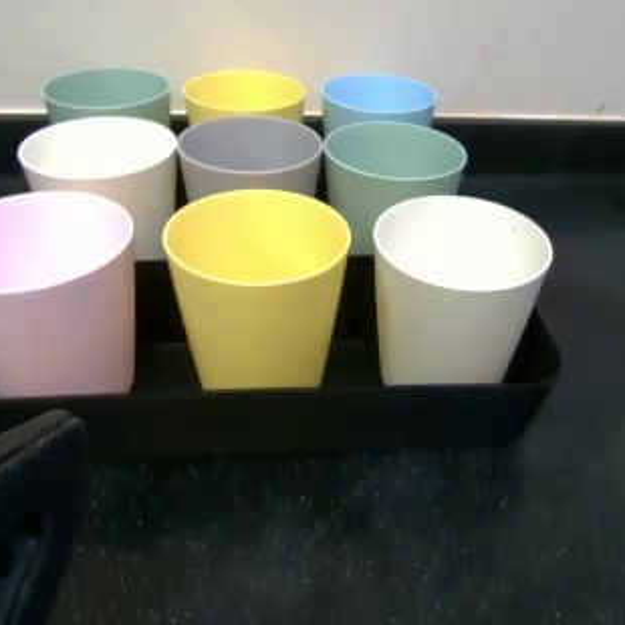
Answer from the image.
Input: From the camera's view, to catch the pink cup at 27,261 before it topples sideways into the yellow cup at 255,240, put the support on its left or right side?
Output: Right.
Input: If I pad the canvas so the pink cup at 27,261 ends up centred, which side needs no padding, left or right?
Output: Right.
